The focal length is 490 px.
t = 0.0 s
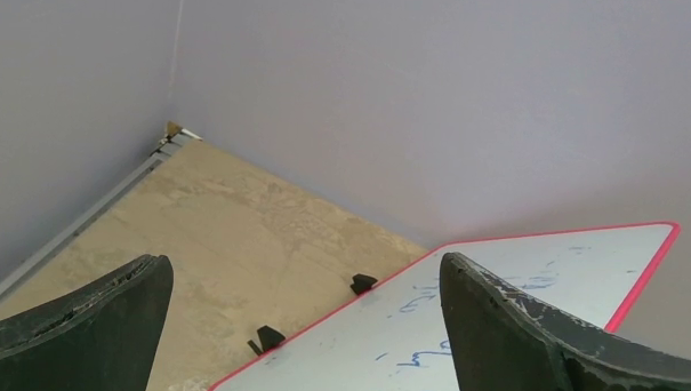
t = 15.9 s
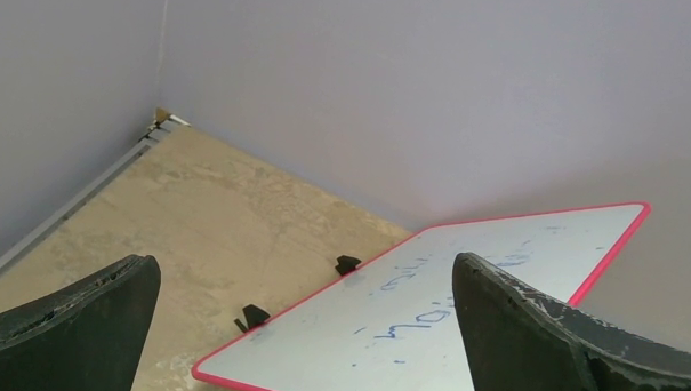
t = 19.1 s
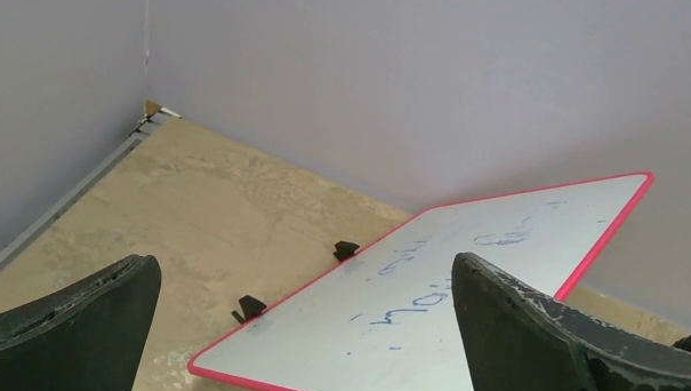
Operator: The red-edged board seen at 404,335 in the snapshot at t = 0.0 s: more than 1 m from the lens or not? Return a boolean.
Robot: False
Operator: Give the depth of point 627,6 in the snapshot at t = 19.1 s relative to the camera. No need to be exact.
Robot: About 0.49 m.
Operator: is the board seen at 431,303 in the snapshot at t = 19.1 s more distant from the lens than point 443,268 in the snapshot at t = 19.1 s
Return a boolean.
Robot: False
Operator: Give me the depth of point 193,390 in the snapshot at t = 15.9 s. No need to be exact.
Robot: About 0.48 m.
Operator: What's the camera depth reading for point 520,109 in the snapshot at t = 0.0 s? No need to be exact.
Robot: About 0.58 m.
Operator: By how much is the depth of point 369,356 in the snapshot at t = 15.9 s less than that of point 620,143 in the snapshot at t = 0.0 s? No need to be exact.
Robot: 0.20 m.
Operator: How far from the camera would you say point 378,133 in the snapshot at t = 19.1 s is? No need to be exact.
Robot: About 0.67 m.
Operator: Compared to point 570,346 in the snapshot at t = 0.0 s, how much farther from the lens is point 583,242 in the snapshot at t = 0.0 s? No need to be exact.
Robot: About 0.46 m.
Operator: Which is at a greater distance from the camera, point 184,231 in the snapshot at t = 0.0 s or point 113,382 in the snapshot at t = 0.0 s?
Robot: Point 184,231 in the snapshot at t = 0.0 s.
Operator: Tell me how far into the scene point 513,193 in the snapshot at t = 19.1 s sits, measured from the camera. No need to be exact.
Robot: About 0.63 m.
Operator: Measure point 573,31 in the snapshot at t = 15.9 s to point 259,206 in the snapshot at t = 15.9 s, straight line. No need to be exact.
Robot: About 0.44 m.
